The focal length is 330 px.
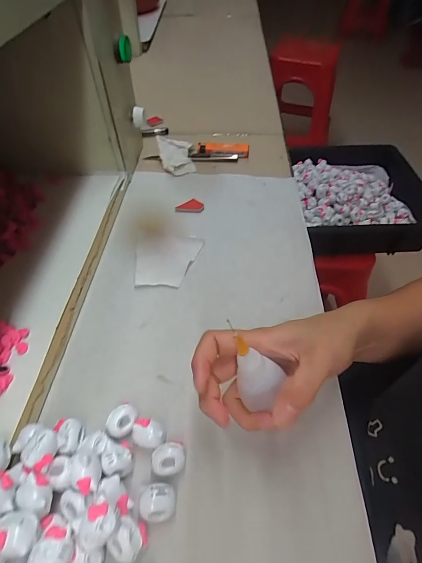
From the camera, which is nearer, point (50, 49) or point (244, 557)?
point (244, 557)

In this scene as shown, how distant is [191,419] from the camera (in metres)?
0.27

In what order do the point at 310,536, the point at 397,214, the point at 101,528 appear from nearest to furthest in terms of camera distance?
the point at 101,528 → the point at 310,536 → the point at 397,214

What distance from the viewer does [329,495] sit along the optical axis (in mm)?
233

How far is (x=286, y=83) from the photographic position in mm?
1403

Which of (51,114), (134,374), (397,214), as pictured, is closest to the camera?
(134,374)

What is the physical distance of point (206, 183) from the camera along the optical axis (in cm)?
46.5

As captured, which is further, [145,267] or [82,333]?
[145,267]

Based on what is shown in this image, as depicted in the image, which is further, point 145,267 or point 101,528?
point 145,267

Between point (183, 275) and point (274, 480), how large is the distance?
207mm

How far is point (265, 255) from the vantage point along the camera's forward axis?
379mm

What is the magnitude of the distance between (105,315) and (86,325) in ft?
0.07

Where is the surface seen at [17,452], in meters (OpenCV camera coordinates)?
(-0.142, 0.125, 0.239)

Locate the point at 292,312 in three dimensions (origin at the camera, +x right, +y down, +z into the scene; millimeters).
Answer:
(83, 31, 332)

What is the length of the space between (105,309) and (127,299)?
0.02m

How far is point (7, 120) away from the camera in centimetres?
45.8

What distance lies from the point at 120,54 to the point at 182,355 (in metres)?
0.38

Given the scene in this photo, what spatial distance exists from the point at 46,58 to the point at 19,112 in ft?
0.34

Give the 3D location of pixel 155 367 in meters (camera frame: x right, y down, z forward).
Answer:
(-0.051, 0.079, 0.301)

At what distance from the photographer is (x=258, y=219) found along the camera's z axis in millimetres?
416

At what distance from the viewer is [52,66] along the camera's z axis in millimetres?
389

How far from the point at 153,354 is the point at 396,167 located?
2.817ft

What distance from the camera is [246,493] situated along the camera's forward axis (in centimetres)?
24.0
